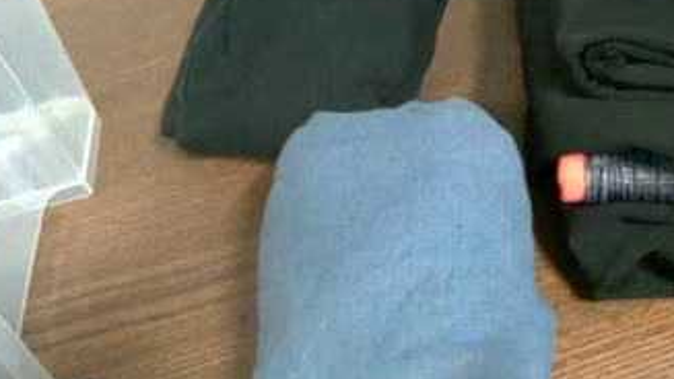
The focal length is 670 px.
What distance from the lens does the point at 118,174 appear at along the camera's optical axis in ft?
1.13

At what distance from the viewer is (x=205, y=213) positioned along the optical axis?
0.31 m

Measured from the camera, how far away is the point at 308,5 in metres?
0.31

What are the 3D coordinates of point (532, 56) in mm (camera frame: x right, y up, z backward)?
(86, 58, -284)

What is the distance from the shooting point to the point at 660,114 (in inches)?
9.21

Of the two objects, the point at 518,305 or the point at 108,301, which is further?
the point at 108,301

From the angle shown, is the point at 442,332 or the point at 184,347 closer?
the point at 442,332

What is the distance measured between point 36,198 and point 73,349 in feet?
0.24

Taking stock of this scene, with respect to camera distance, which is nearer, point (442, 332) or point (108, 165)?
point (442, 332)

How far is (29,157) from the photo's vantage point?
0.30 meters

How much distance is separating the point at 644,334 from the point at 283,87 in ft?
0.59

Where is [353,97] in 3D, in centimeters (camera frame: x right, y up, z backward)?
(0.8, 4.0, -29.2)

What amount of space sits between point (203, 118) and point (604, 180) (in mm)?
181

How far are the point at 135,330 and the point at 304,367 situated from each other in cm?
11.0

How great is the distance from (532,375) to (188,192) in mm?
197

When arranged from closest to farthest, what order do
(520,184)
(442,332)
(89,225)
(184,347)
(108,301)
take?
1. (442,332)
2. (520,184)
3. (184,347)
4. (108,301)
5. (89,225)

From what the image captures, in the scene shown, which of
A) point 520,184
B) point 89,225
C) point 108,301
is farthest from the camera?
point 89,225

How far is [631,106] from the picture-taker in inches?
9.40

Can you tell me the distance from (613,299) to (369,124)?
0.11 metres

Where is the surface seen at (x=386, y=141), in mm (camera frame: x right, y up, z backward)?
(17, 16, -223)

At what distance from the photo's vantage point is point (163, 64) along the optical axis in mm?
401

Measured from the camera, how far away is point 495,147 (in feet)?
0.72

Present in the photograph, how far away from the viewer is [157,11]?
1.447ft
